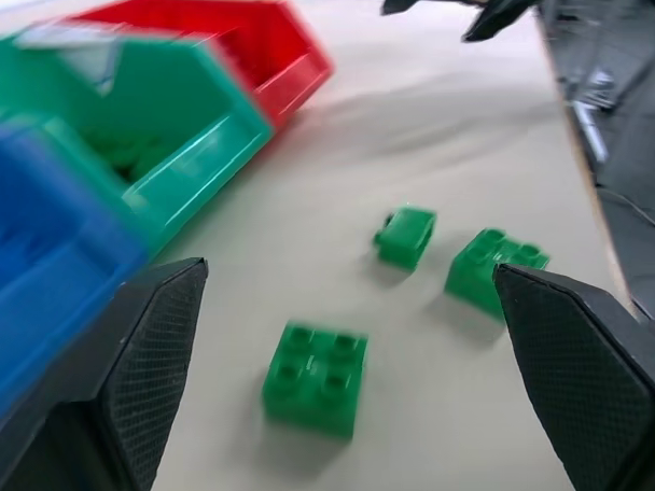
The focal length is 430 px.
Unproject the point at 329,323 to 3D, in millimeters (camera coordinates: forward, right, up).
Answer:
(185, 1, -34)

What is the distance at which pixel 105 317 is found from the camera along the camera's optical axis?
0.068 metres

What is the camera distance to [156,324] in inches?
2.80

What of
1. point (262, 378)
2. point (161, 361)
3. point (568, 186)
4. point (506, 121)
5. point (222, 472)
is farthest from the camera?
point (506, 121)

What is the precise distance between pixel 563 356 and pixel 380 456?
0.086 metres

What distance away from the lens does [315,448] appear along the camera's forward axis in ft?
0.470

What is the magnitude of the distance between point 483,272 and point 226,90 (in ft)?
0.574

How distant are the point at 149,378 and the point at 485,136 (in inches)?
11.81

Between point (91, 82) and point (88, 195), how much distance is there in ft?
0.507

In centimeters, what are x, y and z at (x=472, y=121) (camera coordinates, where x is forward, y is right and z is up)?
(32.9, 11.2, 9.6)

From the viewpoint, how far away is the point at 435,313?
0.188 meters

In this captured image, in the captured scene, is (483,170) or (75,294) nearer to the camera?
(75,294)

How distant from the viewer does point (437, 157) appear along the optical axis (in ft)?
0.948

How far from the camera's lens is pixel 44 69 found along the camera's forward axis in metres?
0.255

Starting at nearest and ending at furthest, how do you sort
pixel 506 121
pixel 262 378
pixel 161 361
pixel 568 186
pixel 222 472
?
pixel 161 361 → pixel 222 472 → pixel 262 378 → pixel 568 186 → pixel 506 121

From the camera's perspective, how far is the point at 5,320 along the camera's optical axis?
12.9 centimetres

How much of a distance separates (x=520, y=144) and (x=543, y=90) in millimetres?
108

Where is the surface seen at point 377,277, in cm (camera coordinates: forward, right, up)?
(20.6, 2.4, -1.5)

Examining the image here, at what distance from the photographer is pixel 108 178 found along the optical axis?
0.170 meters

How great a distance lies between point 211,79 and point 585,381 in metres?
0.241

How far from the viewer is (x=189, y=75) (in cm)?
25.2

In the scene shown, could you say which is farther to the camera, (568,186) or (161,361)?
(568,186)

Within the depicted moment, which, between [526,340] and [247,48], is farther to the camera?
[247,48]
